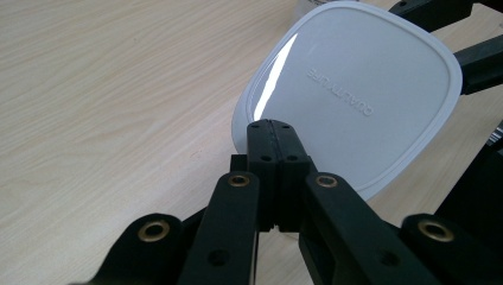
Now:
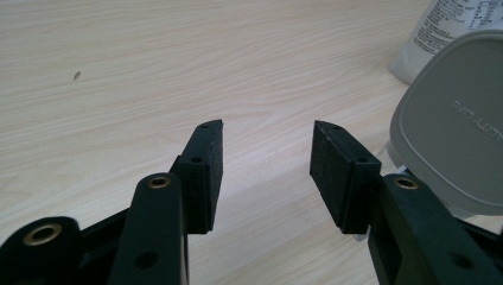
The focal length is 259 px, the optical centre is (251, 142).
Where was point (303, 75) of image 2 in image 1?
[191, 62]
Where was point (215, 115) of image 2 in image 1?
[86, 138]
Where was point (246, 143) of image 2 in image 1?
[124, 164]
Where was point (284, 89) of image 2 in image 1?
[168, 85]
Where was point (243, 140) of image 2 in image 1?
[121, 161]
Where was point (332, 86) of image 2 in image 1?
[226, 67]
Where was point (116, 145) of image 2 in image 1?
out of view
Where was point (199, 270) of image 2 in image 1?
out of view
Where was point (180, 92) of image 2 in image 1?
[41, 118]
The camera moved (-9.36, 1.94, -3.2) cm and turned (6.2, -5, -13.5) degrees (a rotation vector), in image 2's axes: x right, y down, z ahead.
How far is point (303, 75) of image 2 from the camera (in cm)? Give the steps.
Match in image 1: (191, 62)
Lens distortion: small
With the camera's turn undone = (191, 62) rotated by (-6.2, 5, 13.5) degrees = (232, 84)
Parallax in x = 232 − 303 = -71 px
Pixels from centre = 232 − 251 = -19 px
Depth = (focal length × move right − pixels from centre × move ahead) / parallax = (259 × (-9.36) − (-19) × (-3.2)) / (-71) = (-2424.24 − 60.8) / (-71) = -2485.04 / (-71) = 35.0 cm
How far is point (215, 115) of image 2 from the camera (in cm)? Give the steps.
Match in image 1: (86, 138)
Lens distortion: small
With the camera's turn undone = (86, 138) rotated by (-6.2, 5, 13.5) degrees = (118, 131)
Parallax in x = 118 − 215 = -97 px
Pixels from centre = 118 − 251 = -133 px
Depth = (focal length × move right − pixels from centre × move ahead) / parallax = (259 × (-9.36) − (-133) × (-3.2)) / (-97) = (-2424.24 − 425.6) / (-97) = -2849.84 / (-97) = 29.4 cm
